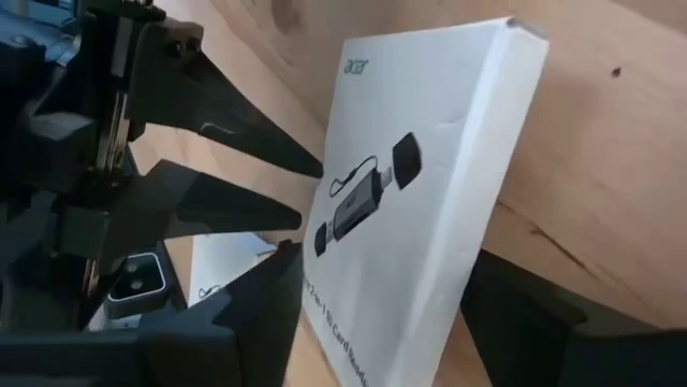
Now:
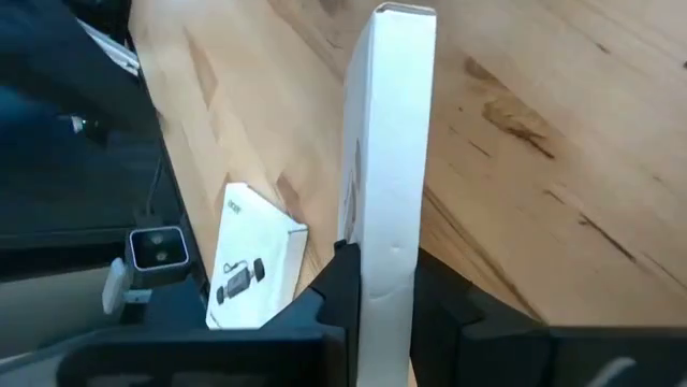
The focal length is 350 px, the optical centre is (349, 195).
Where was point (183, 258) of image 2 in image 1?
[159, 285]
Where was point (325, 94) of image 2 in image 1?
[285, 112]
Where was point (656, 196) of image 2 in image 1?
[599, 202]
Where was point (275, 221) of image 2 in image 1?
[245, 246]
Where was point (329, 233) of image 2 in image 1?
hidden
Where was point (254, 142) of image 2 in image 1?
[222, 163]
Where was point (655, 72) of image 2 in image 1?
[587, 79]
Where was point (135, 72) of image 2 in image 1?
hidden
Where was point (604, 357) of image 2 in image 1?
on the gripper
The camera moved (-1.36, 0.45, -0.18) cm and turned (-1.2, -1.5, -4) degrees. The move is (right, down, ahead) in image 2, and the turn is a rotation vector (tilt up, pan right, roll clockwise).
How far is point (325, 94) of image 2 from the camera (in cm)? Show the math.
Match in image 1: (285, 112)
Lens distortion: small
Corrected for the turn = (285, 112) rotated by (1.2, 1.5, 4) degrees = (300, 101)
Parallax in x = 300 - 325 = -25 px
Pixels from centre = 300 - 349 = -49 px
Depth = (focal length * move right - pixels from centre * move ahead) / parallax = (350 * (-1.36) - (-49) * (-0.18)) / (-25) = (-476 - 8.82) / (-25) = -484.82 / (-25) = 19.4 cm
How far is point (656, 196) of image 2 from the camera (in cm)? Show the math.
Match in image 1: (599, 202)
Lens distortion: small
Corrected for the turn = (599, 202) rotated by (1.2, 1.5, 4) degrees = (612, 213)
Parallax in x = 612 - 656 = -44 px
Pixels from centre = 612 - 349 = 263 px
Depth = (focal length * move right - pixels from centre * move ahead) / parallax = (350 * (-1.36) - 263 * (-0.18)) / (-44) = (-476 - (-47.34)) / (-44) = -428.66 / (-44) = 9.7 cm
